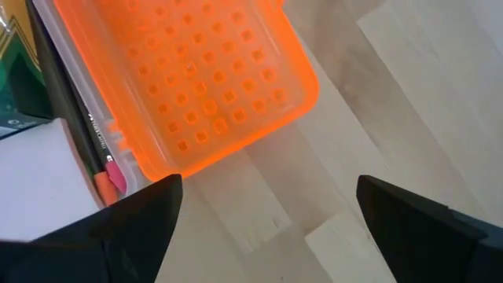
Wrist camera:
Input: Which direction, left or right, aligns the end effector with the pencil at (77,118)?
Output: Left!
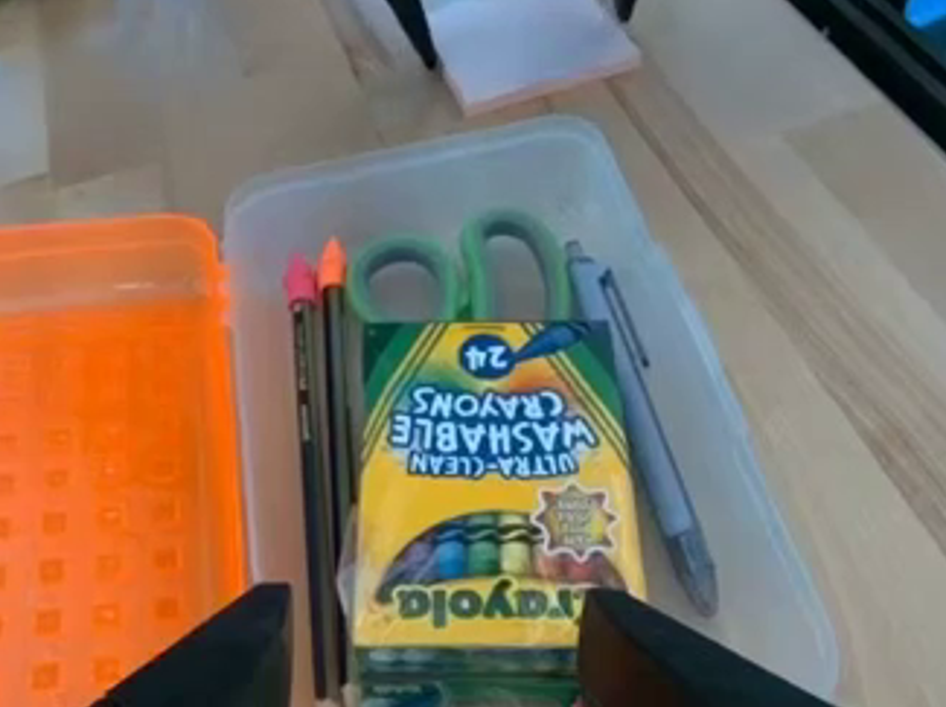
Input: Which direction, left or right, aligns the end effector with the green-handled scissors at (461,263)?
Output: Right!
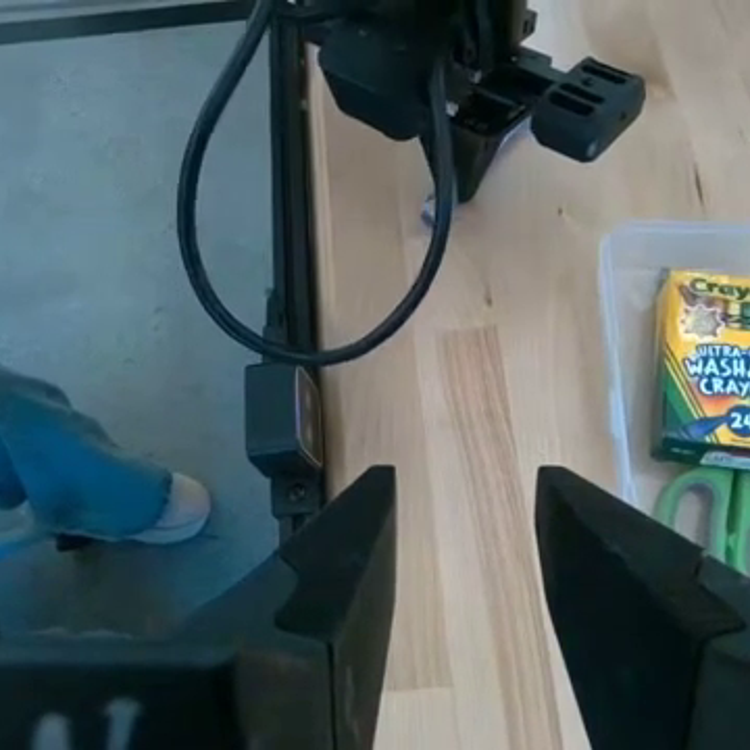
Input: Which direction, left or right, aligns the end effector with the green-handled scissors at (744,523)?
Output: Right!
